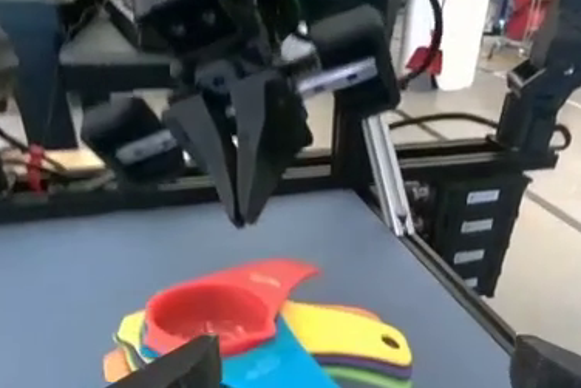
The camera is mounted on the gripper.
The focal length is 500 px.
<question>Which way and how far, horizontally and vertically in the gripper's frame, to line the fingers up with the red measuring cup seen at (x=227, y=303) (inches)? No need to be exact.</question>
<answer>left 2 inches and down 2 inches</answer>
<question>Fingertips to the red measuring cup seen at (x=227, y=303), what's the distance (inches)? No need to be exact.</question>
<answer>6 inches</answer>
